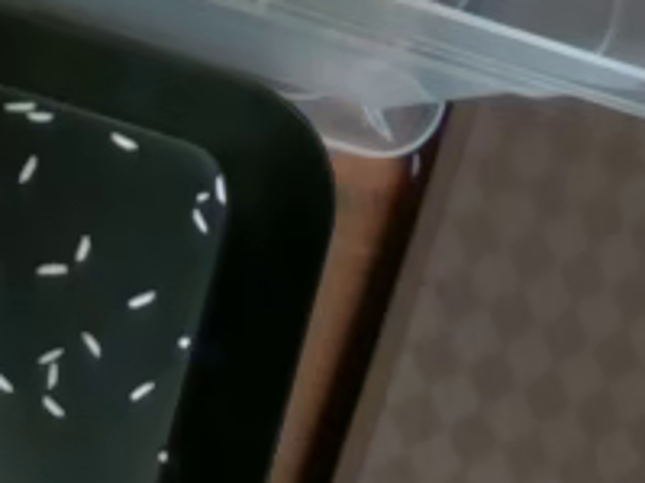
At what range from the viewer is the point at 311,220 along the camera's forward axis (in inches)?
9.62

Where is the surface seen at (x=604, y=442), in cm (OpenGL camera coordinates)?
(7.6, -5.6, -32.0)

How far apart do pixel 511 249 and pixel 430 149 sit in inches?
1.43

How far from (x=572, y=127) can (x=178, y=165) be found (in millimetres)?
116

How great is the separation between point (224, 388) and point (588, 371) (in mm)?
112

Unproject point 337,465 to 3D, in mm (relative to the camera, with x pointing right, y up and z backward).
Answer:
(2, -59, -285)

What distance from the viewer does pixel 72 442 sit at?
25.4 centimetres

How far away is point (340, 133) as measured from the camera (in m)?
0.280

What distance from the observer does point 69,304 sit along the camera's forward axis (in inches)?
9.95

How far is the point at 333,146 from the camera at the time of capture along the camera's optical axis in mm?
280

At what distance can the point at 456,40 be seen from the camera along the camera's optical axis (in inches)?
7.22

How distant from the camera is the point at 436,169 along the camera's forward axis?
0.970ft

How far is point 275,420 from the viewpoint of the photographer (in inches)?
9.66

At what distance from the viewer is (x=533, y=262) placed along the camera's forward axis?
1.016 feet

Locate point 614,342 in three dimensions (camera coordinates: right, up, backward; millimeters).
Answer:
(79, -28, -322)

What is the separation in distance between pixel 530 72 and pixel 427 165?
106 millimetres
